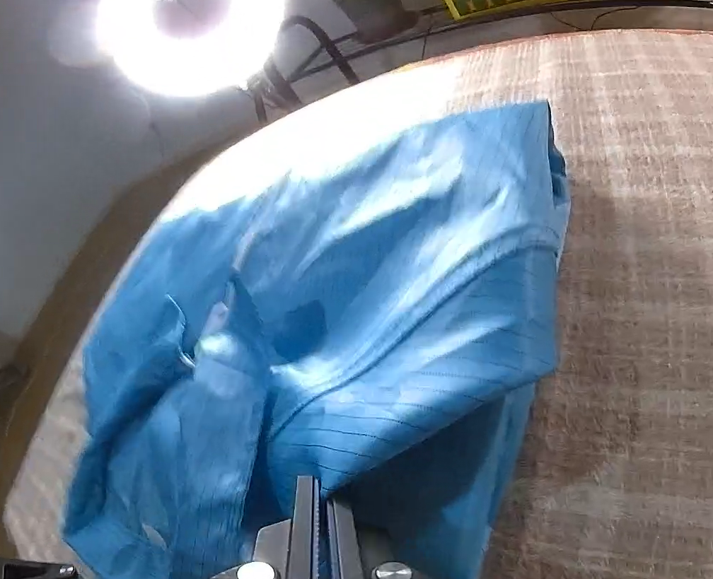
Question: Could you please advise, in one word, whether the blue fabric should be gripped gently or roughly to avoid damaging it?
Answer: Gently

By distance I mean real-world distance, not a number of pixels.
Question: Let me check the distance from pixel [513, 498] to pixel [1, 472].
Answer: It comes to 1845 mm.

Question: Which one's nearer, pixel [608, 512] or the spot at [369, 5]?
Answer: Closer: pixel [608, 512]

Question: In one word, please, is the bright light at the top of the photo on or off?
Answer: On

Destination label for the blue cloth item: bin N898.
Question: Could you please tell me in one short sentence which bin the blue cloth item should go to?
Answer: The blue cloth item should go to bin N898.

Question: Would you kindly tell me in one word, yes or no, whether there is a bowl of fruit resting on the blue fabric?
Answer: No

